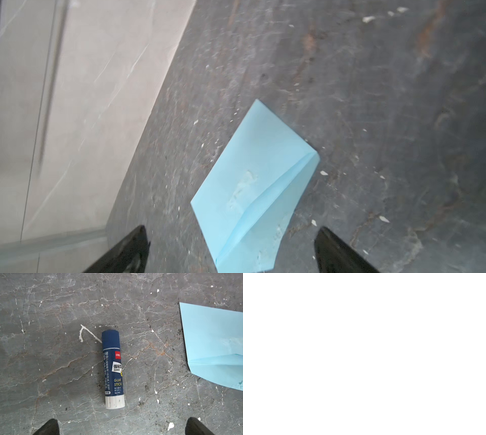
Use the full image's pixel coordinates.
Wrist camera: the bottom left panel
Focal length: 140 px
How much more forward travel do the fingers need to be level with the glue stick at [114, 370] (centimeters)? Tell me briefly. Looks like 9.2 cm.
Looking at this frame, should the TCP go left to align with the glue stick at [114, 370]? Yep
